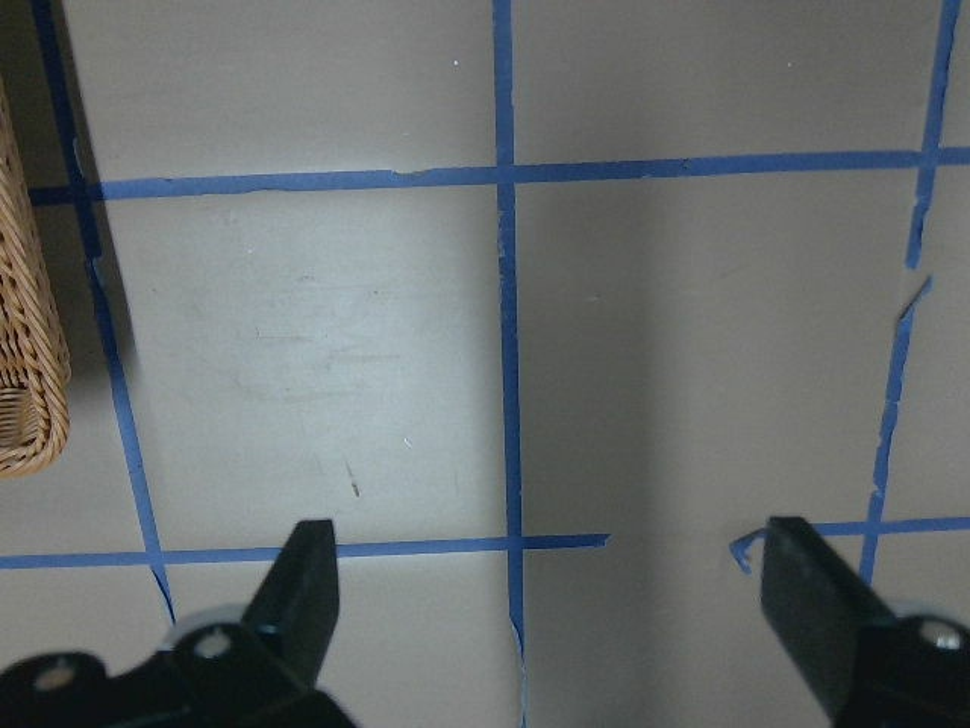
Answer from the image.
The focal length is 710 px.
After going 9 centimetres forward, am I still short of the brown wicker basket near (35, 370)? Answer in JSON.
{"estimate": true}
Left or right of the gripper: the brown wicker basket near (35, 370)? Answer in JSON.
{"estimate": "left"}
